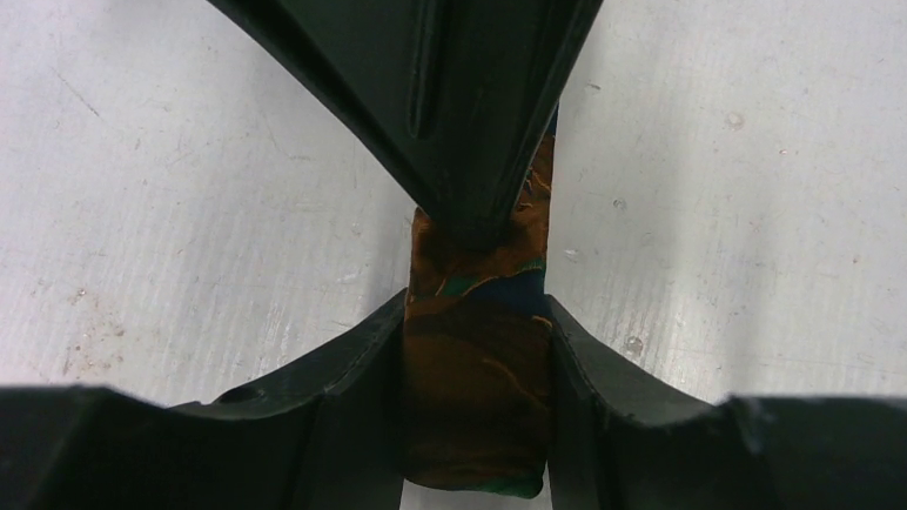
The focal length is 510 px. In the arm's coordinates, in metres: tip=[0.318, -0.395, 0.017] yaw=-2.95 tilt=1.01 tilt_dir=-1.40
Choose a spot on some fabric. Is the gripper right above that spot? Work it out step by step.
Fabric: pixel (475, 337)
Going straight down, the gripper lands at: (477, 302)
Error right in the image: about -0.001 m
Error up in the image: about -0.008 m
Image right, in the arm's axes = (cos(yaw), sin(yaw)) = (cos(-2.95), sin(-2.95)) = (-0.982, -0.190)
Image up, in the arm's axes = (-sin(yaw), cos(yaw)) = (0.190, -0.982)
Move = error right * image right + error up * image up = -0.001 * (-0.982, -0.190) + (-0.008) * (0.190, -0.982) = (-0.001, 0.008) m
Goal = tip + move = (0.318, -0.395) + (-0.001, 0.008) = (0.317, -0.387) m
Length of the move = sqrt((-0.001)^2 + 0.008^2) = 0.008 m
Lined up (within 0.02 m)? 0.008 < 0.02, so yes
